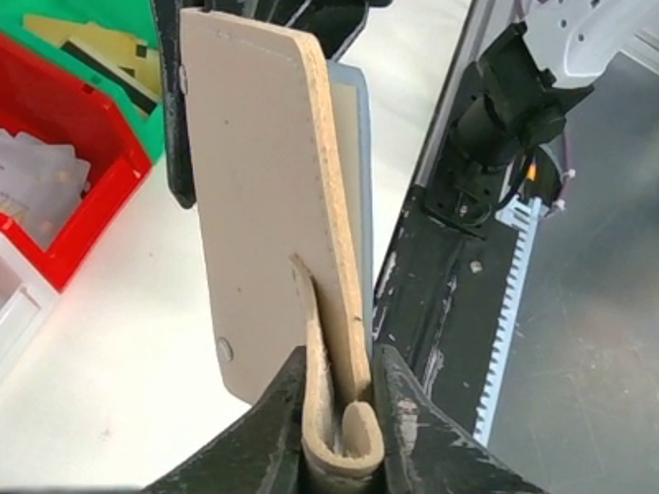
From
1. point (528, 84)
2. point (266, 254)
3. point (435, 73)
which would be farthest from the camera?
point (435, 73)

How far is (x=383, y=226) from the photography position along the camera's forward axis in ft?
2.060

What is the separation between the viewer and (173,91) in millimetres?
182

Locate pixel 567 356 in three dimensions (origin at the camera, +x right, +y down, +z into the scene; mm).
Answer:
(217, 100, 638)

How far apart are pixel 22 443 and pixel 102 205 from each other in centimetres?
16.5

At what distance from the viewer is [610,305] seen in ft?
2.237

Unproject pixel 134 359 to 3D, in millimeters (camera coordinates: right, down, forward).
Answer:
(-137, 80, 504)

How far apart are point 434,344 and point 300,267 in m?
0.465

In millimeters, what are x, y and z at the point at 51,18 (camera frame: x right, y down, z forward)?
(-225, -185, 591)

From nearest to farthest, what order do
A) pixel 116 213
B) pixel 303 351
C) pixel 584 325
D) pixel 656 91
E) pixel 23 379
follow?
pixel 303 351, pixel 23 379, pixel 116 213, pixel 584 325, pixel 656 91

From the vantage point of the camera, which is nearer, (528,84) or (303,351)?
(303,351)

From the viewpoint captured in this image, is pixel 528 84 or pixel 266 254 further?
pixel 528 84

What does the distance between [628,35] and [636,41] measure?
1.296 ft

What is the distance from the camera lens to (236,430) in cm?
9.8

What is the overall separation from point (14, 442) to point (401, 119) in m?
0.433

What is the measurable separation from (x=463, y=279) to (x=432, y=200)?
3.07 inches

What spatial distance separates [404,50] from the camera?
0.727 meters

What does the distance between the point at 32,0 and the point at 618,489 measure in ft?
2.071

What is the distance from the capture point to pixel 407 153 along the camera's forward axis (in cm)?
67.1

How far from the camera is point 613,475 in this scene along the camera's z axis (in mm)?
602

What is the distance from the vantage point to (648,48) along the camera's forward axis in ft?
2.855

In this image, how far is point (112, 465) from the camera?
47.0cm

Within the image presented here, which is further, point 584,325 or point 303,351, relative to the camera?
point 584,325
